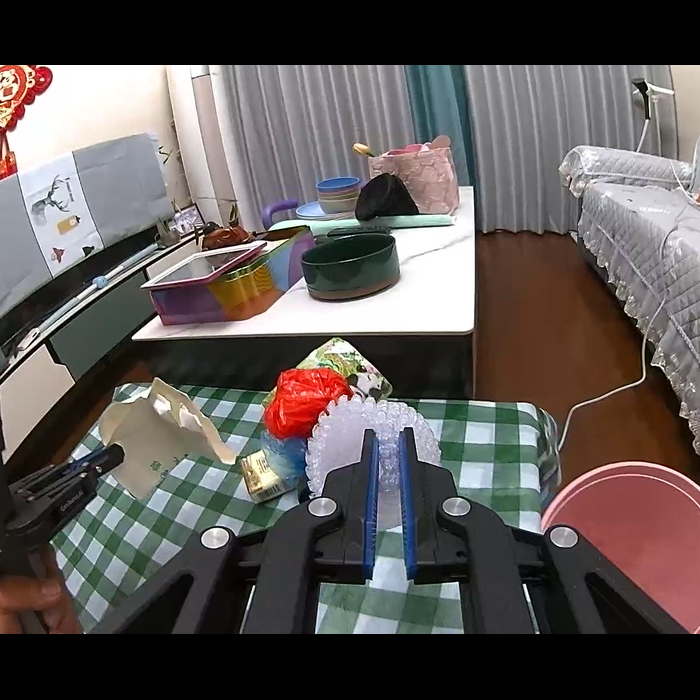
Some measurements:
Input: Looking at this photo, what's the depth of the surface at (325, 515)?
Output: Roughly 7.5 cm from the viewpoint.
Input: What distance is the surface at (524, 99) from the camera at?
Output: I'd say 144.1 cm.
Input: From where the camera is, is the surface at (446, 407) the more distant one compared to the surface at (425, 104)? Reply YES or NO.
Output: NO.
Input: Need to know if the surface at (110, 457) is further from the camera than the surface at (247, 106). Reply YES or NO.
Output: NO.
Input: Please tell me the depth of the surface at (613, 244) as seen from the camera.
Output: Estimated at 93.5 cm.
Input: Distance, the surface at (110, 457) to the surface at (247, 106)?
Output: Estimated: 251.2 cm.
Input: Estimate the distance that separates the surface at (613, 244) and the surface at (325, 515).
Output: Roughly 133.7 cm.
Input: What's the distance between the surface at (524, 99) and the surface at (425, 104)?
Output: 59.4 cm or so.
